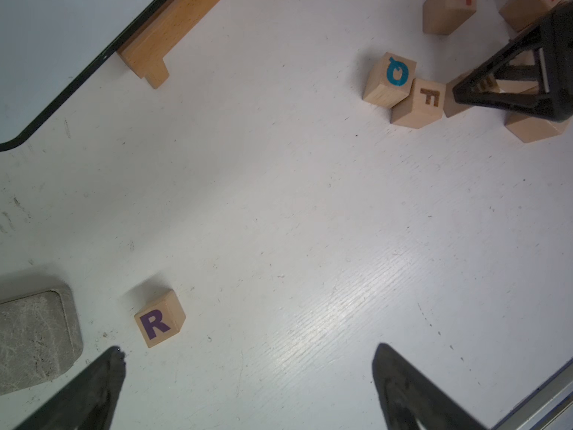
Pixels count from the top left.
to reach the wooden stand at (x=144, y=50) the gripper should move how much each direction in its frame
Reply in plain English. Reaching the wooden stand at (x=144, y=50) means the fingers travel 7.8 centimetres left, 10.6 centimetres up and 15.4 centimetres forward.
